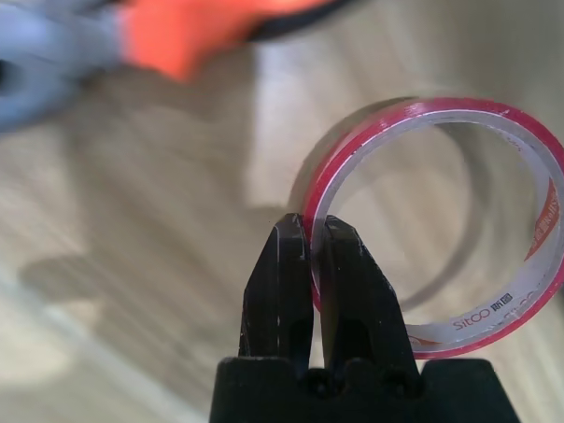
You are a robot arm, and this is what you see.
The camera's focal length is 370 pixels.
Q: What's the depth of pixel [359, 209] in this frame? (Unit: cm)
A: 13.3 cm
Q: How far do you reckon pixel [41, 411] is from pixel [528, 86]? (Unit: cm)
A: 19.9 cm
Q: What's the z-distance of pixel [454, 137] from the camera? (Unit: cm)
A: 13.3 cm
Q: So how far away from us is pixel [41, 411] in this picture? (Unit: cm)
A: 11.8 cm
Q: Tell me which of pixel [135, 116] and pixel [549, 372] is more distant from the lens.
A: pixel [549, 372]
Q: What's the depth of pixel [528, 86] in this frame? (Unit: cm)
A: 13.0 cm
